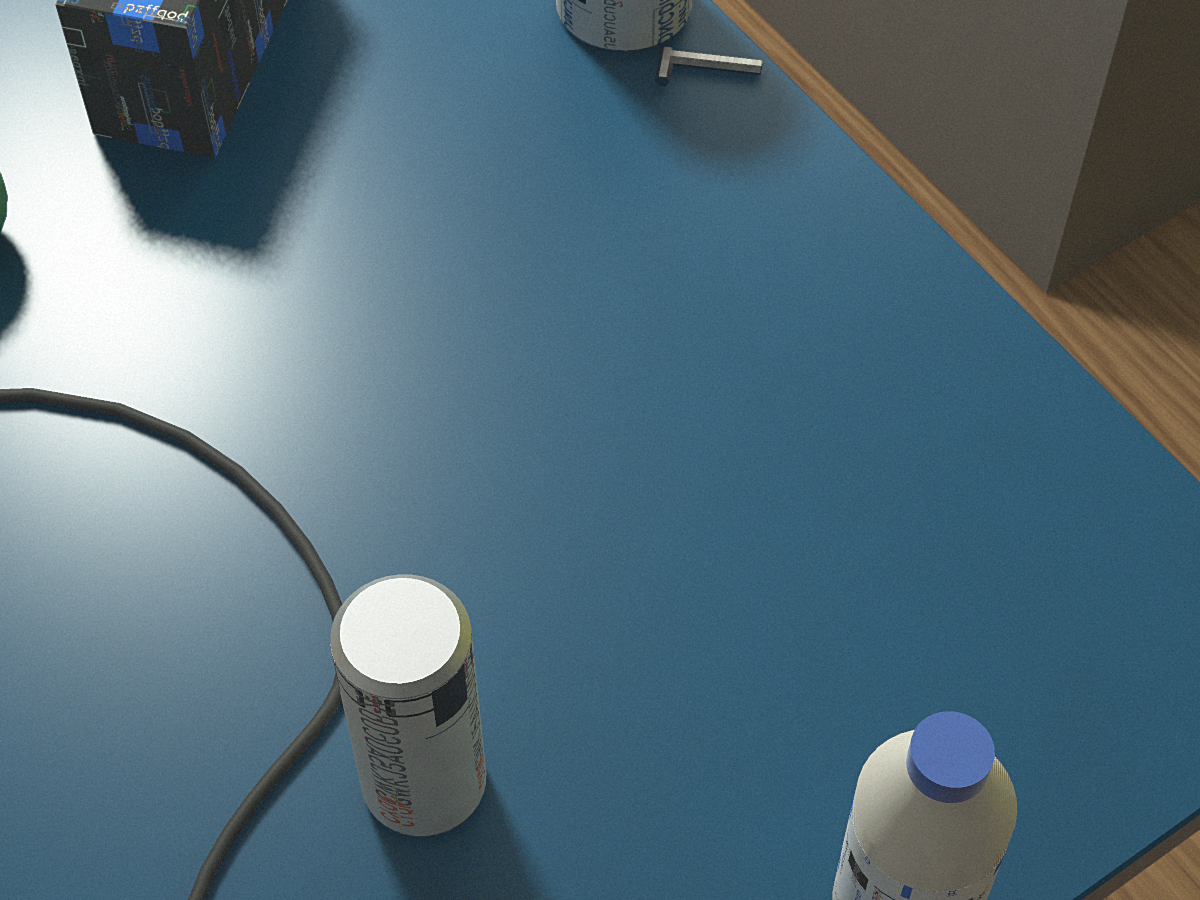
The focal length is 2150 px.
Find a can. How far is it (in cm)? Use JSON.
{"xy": [411, 702], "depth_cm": 79.8}
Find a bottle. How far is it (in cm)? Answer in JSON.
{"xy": [928, 816], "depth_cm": 77.6}
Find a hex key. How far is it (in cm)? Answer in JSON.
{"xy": [702, 62], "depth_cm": 114.2}
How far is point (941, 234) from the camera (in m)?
1.084
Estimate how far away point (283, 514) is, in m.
0.984
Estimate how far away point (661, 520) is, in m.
0.990
